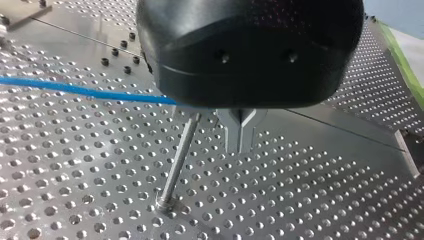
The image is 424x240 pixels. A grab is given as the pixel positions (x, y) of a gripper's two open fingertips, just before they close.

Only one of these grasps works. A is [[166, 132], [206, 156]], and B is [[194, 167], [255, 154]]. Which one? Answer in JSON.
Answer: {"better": "A", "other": "slips"}

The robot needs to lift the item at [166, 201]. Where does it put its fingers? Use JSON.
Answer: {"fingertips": [[165, 137], [205, 149]]}

